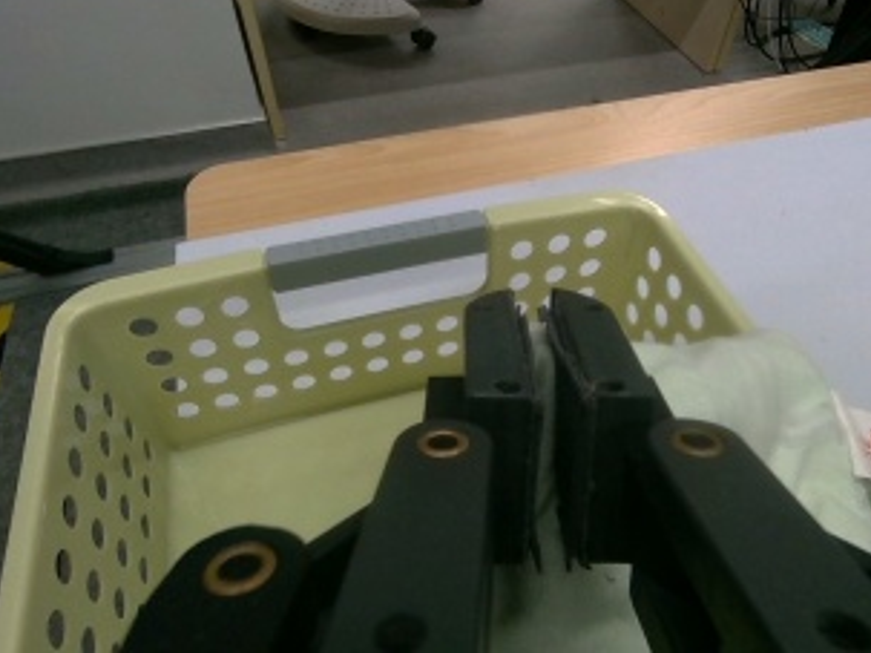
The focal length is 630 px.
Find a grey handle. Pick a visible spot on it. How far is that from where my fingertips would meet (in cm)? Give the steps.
Where the fingertips would meet: pixel (522, 349), depth ≈ 11.4 cm
Grey handle: pixel (334, 257), depth ≈ 21.6 cm
Ahead = object depth - fingertip depth = 21.6 - 11.4 = 10.2 cm
Right of the fingertips ≈ -5.6 cm
Down from the fingertips ≈ -2.5 cm
Distance = √(ahead² + right² + down²) = √(10.2² + (-5.6)² + (-2.5)²) = 11.9 cm
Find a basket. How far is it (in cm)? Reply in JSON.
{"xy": [217, 421], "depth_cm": 24.8}
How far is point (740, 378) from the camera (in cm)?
11.6
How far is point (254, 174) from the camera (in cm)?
40.6
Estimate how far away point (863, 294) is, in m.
0.322
